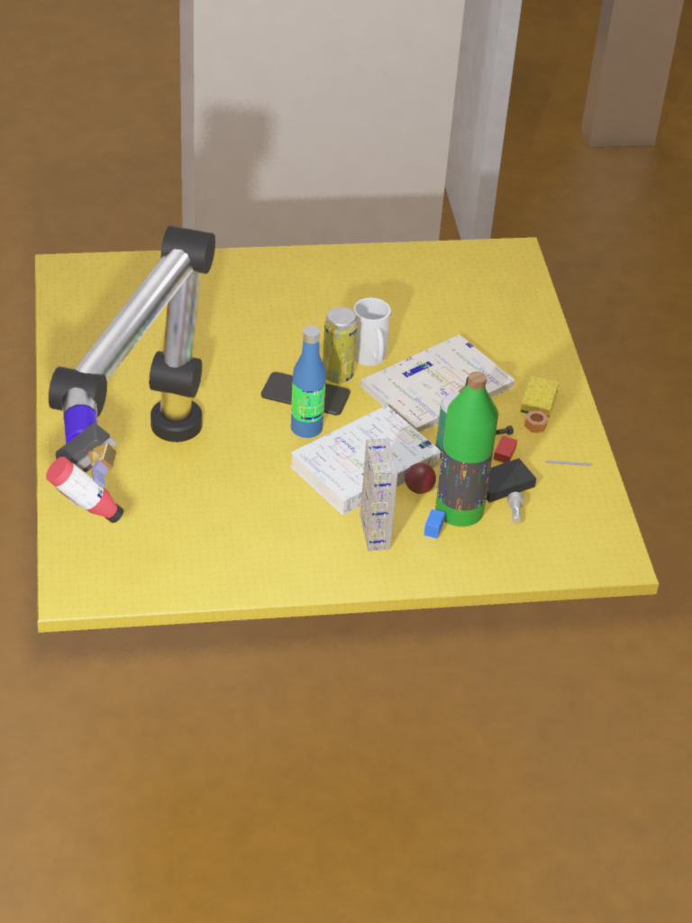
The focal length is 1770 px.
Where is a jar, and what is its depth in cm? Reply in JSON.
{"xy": [340, 344], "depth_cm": 334.3}
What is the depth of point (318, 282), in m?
3.647
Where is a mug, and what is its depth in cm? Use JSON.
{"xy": [371, 331], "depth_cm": 340.2}
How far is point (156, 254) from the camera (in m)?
3.687
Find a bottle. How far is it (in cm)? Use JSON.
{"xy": [467, 453], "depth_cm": 302.8}
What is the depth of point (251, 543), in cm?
308.9
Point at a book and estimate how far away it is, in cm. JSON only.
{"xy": [345, 456], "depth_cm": 321.4}
